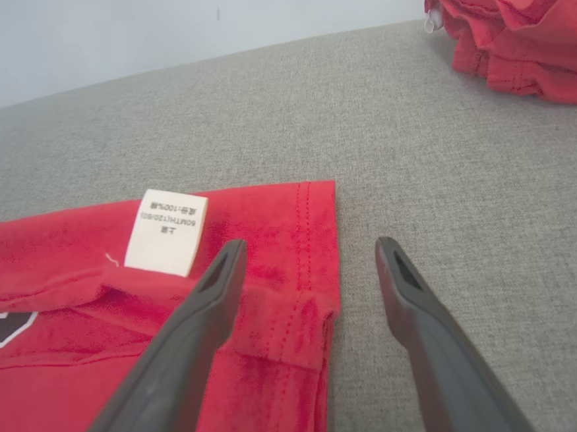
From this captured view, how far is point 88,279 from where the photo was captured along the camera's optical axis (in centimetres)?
16.4

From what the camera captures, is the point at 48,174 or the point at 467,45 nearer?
the point at 467,45

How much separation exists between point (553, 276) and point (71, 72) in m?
0.69

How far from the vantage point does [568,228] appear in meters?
0.13

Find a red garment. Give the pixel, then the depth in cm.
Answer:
[566,38], 14.2 cm

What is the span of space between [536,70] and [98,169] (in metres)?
0.28

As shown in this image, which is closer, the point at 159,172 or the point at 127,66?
the point at 159,172

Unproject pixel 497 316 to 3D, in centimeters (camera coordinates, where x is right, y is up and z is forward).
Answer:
(8.1, -3.9, 11.6)

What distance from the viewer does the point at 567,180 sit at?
0.477 ft

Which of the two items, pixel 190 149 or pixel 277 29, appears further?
pixel 277 29

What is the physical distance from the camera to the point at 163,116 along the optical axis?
27.6 centimetres

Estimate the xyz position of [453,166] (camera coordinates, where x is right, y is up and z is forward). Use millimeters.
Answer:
(88, 26, 167)

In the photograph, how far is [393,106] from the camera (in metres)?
0.21

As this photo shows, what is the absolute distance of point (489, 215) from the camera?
14.4cm

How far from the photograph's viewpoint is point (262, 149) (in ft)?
0.70

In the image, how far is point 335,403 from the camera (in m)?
0.11

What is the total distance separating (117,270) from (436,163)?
0.553ft
